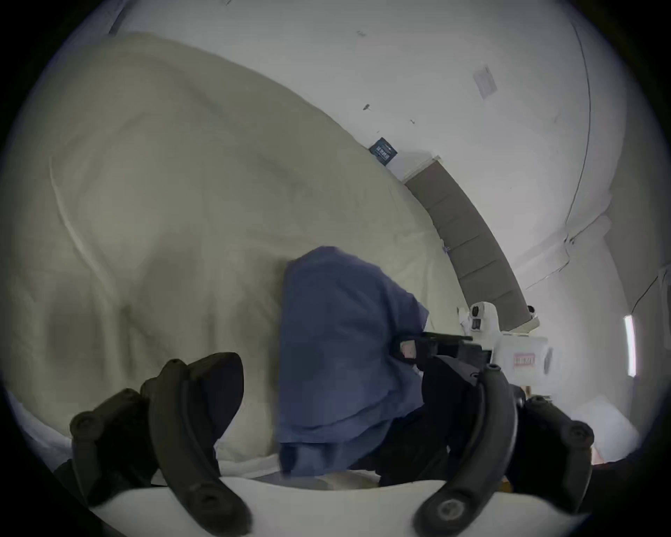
> what's the real distance the spot at pixel (422,191) to the spot at pixel (419,208)
As the crow flies, the spot at pixel (422,191) to the spot at pixel (419,208) is 24.1 centimetres.
> From where this photo was taken, how far away is the spot at pixel (282,155)?
The distance between the lens and the spot at pixel (282,155) is 30.4 centimetres.
> Distance, the spot at pixel (508,242) to the spot at pixel (449,160)?
The direct distance between the spot at pixel (508,242) and the spot at pixel (449,160) works out to 81.0 centimetres.
> Could you work out the distance between the spot at pixel (381,238) and the spot at pixel (303,124)?
A string stretched from the spot at pixel (381,238) to the spot at pixel (303,124) would measure 40.6 centimetres.
> How far back from the lens is the spot at pixel (449,160)?
The spot at pixel (449,160) appears at a camera distance of 119.4 centimetres.
> I want to know how far the spot at pixel (422,191) is from the camera.
The distance between the lens and the spot at pixel (422,191) is 115.1 centimetres.
> Is the spot at pixel (381,238) less than 26 centimetres away from where the picture was taken?
no
